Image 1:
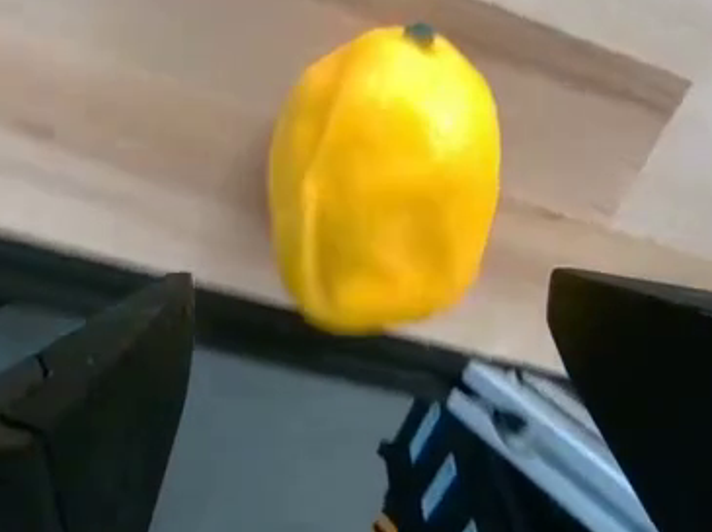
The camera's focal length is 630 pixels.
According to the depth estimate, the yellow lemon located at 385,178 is 11.1 cm from the camera.
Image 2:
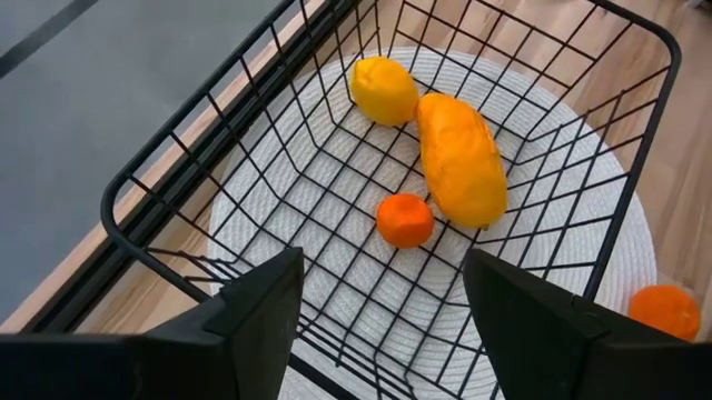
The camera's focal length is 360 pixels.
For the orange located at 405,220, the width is 4.3 cm.
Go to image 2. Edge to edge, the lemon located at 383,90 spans 5.8 cm.
